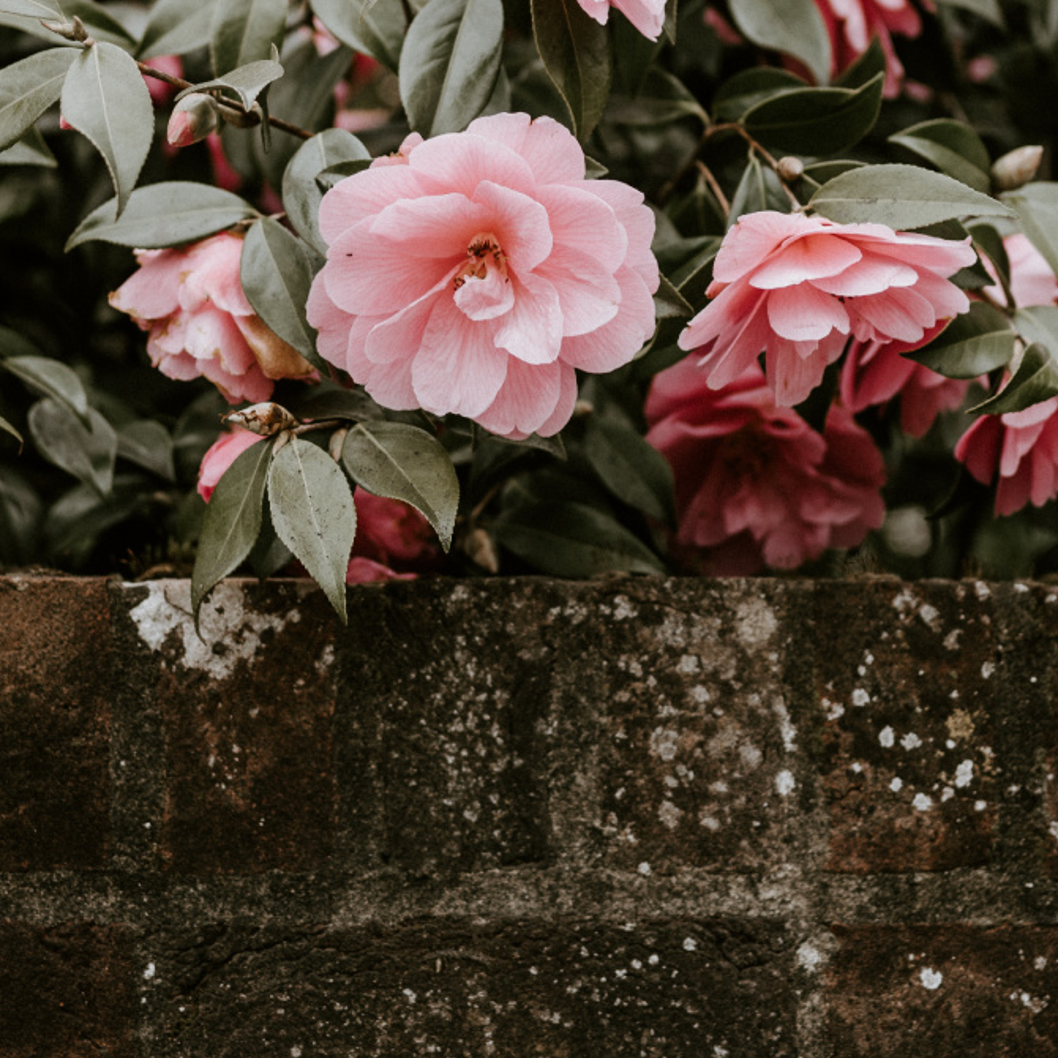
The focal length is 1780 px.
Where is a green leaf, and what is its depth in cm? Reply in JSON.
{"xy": [231, 521], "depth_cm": 56.6}
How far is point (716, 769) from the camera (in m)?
0.61
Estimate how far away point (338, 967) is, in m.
0.60
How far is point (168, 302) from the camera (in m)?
0.61
